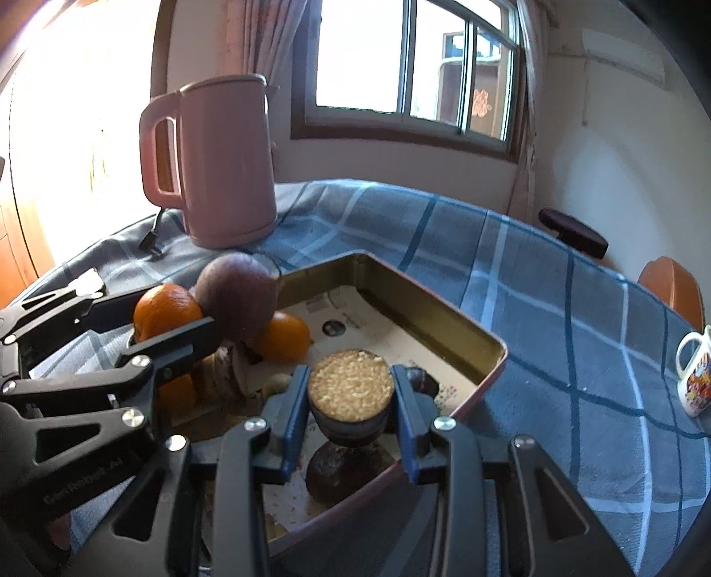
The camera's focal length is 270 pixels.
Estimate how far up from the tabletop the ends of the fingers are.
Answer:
The drop is 4.1 cm.
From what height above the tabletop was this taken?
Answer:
It's 15.1 cm up.
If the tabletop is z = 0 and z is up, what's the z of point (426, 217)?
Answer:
Its height is 3.4 cm.
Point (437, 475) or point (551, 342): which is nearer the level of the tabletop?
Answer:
Point (551, 342) is lower.
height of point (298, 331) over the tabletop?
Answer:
It's 2.4 cm up.
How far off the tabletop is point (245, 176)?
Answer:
Its height is 8.0 cm.
